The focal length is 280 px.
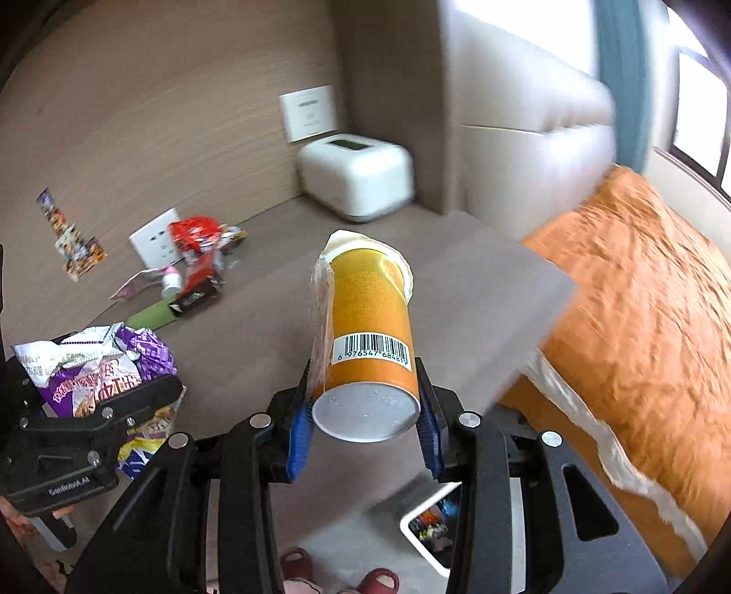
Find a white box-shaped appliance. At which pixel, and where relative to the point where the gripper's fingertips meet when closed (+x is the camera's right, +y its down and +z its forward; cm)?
(357, 178), offset (-1.1, -18.8, 19.7)

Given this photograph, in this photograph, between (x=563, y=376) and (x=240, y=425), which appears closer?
(x=240, y=425)

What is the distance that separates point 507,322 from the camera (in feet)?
0.809

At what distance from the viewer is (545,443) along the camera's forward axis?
0.061 m

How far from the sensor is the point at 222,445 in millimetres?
68

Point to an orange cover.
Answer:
[640, 297]

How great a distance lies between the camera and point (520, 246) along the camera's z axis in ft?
1.050

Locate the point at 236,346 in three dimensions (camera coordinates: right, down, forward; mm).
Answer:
(-130, 46, 262)

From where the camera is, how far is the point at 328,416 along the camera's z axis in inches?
3.42

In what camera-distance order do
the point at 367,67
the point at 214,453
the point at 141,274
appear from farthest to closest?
the point at 141,274 → the point at 367,67 → the point at 214,453

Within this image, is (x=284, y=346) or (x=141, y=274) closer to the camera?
(x=284, y=346)

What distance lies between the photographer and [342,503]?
0.159 m

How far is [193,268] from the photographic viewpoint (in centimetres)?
30.7

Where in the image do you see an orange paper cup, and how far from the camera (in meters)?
(370, 329), 0.098 meters

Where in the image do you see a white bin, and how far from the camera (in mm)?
(429, 530), 616 mm

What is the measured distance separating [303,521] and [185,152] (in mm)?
456

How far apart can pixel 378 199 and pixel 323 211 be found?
0.102 metres

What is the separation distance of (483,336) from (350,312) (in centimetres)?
17.9

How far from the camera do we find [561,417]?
0.567m

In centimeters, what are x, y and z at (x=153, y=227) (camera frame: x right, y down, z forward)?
(-32.0, -11.1, 32.6)

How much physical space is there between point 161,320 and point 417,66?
1.466 feet
